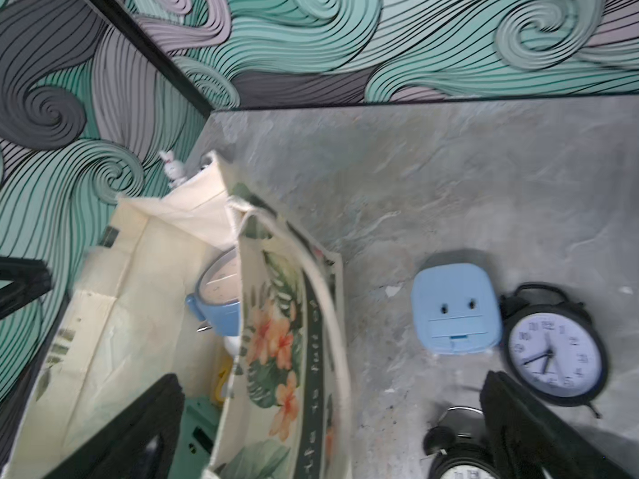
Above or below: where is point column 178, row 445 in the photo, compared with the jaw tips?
Point column 178, row 445 appears below the jaw tips in the photo.
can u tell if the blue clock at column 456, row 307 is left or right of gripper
In this image, the blue clock at column 456, row 307 sits on the gripper's right.
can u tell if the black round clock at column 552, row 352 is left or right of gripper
In this image, the black round clock at column 552, row 352 sits on the gripper's right.
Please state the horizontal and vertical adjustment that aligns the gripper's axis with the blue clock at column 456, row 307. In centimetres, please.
The in-plane displacement from the gripper axis to the blue clock at column 456, row 307 amounts to 14.2 cm right and 14.8 cm down.
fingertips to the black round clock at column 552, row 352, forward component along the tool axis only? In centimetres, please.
Counting only the direction the gripper points, the black round clock at column 552, row 352 is ahead of the jaw tips by 16.0 cm.
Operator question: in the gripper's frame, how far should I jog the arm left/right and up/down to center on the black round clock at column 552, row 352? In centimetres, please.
To line the gripper up with the black round clock at column 552, row 352 in its own frame, it should move 22.8 cm right and 16.7 cm down.
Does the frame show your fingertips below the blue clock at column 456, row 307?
Yes.
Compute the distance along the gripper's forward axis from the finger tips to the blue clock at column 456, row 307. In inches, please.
The forward offset of the blue clock at column 456, row 307 from the gripper's fingertips along the approach axis is 7.9 in.
